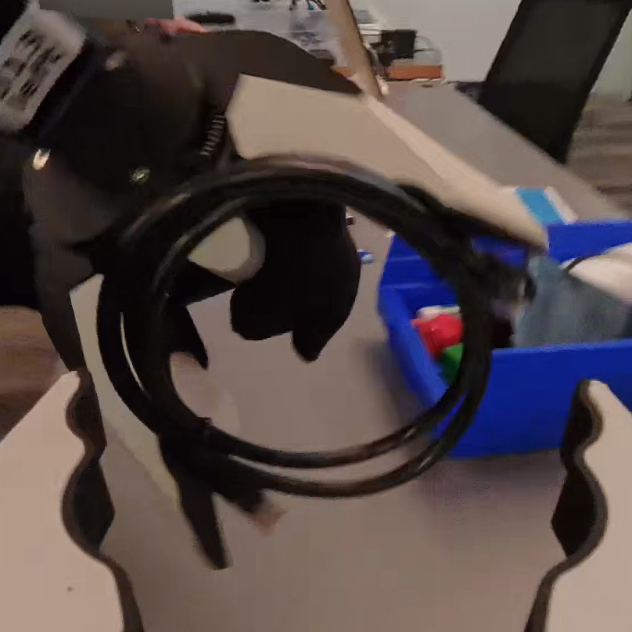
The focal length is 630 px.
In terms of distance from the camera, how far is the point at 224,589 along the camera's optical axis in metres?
0.356

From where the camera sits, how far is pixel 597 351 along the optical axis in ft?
1.359

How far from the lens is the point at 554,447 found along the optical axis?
471mm

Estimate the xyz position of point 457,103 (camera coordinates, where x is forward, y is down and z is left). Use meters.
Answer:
(1.657, -0.492, -0.348)

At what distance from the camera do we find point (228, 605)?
13.63 inches

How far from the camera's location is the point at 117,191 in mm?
214

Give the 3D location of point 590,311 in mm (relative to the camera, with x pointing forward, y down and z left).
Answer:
(532, 2, -230)

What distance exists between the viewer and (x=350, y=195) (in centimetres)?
15.7

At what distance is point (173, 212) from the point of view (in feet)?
0.481

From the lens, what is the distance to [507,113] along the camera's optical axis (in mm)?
1746

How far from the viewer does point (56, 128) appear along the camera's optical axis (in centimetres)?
23.2
